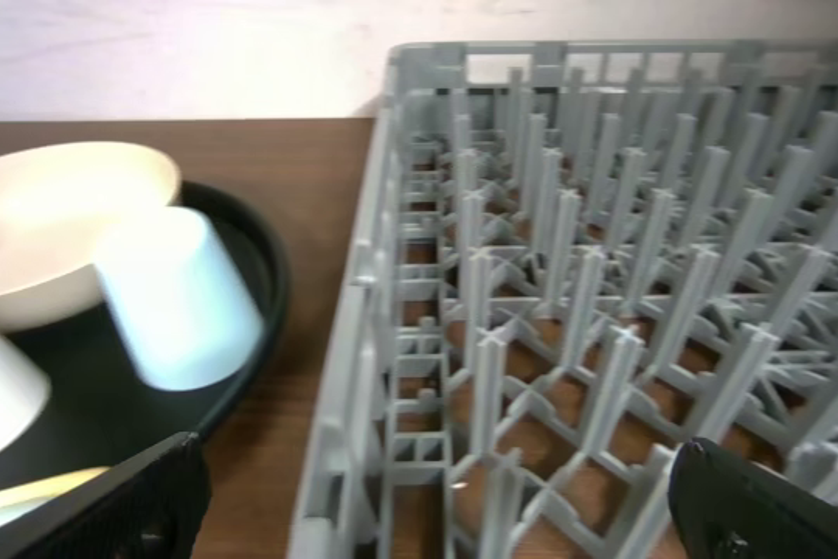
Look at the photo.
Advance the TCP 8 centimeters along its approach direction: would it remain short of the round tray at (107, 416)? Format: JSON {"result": true}
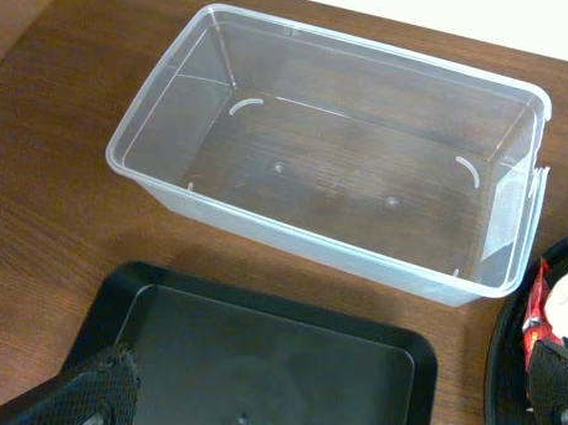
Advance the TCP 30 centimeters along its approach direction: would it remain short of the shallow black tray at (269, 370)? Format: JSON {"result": false}
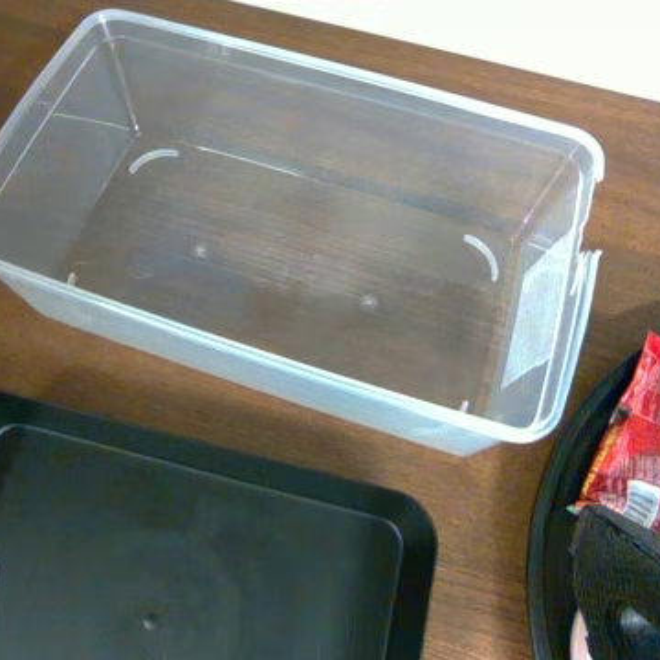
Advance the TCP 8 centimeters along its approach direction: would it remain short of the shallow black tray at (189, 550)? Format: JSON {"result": true}
